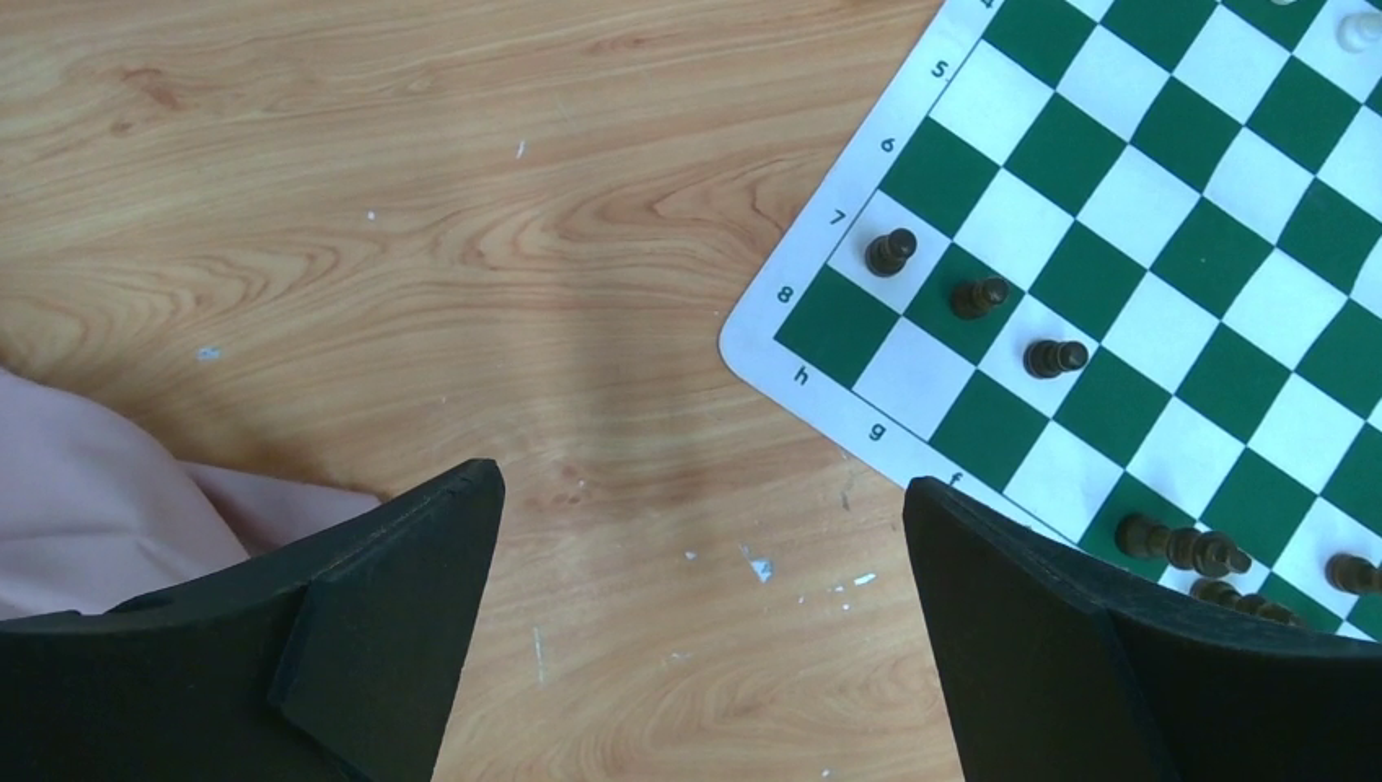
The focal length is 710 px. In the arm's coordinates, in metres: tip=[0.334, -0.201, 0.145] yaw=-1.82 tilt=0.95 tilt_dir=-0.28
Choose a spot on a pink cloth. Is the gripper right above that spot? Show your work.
Pink cloth: at (127, 520)
Where the gripper would land: (691, 471)
Offset right in the image ≈ -0.163 m
Offset up in the image ≈ -0.016 m
Image right, in the arm's axes = (cos(yaw), sin(yaw)) = (cos(-1.82), sin(-1.82)) = (-0.247, -0.969)
Image up, in the arm's axes = (-sin(yaw), cos(yaw)) = (0.969, -0.247)
Move = offset right · image right + offset up · image up = -0.163 · (-0.247, -0.969) + (-0.016) · (0.969, -0.247) = (0.025, 0.162) m
New position = tip + move = (0.334, -0.201) + (0.025, 0.162) = (0.359, -0.039) m
Distance to move = √(0.025² + 0.162²) = 0.164 m
Lined up (within 0.02 m)? 0.164 ≥ 0.02, so no
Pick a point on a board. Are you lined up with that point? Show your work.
Board: at (1115, 150)
Where the gripper would land: (691, 471)
Offset right in the image ≈ 0.173 m
Offset up in the image ≈ 0.134 m
Image right, in the arm's axes = (cos(yaw), sin(yaw)) = (cos(-1.82), sin(-1.82)) = (-0.247, -0.969)
Image up, in the arm's axes = (-sin(yaw), cos(yaw)) = (0.969, -0.247)
Move = offset right · image right + offset up · image up = 0.173 · (-0.247, -0.969) + 0.134 · (0.969, -0.247) = (0.087, -0.201) m
New position = tip + move = (0.334, -0.201) + (0.087, -0.201) = (0.421, -0.402) m
Distance to move = √(0.087² + (-0.201)²) = 0.219 m
Lined up (within 0.02 m)? 0.219 ≥ 0.02, so no
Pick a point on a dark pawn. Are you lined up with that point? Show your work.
Dark pawn: at (890, 251)
Where the gripper would land: (691, 471)
Offset right in the image ≈ 0.073 m
Offset up in the image ≈ 0.083 m
Image right, in the arm's axes = (cos(yaw), sin(yaw)) = (cos(-1.82), sin(-1.82)) = (-0.247, -0.969)
Image up, in the arm's axes = (-sin(yaw), cos(yaw)) = (0.969, -0.247)
Move = offset right · image right + offset up · image up = 0.073 · (-0.247, -0.969) + 0.083 · (0.969, -0.247) = (0.062, -0.091) m
New position = tip + move = (0.334, -0.201) + (0.062, -0.091) = (0.396, -0.292) m
Distance to move = √(0.062² + (-0.091)²) = 0.110 m
Lined up (within 0.02 m)? 0.110 ≥ 0.02, so no
